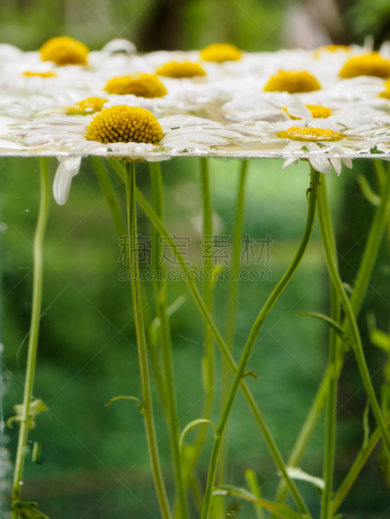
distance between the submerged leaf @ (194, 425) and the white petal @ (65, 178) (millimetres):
68
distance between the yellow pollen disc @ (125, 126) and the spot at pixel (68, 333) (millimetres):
65
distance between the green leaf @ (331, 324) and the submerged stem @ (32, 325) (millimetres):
80
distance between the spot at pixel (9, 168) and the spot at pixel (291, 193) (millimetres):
76
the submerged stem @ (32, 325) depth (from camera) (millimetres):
194
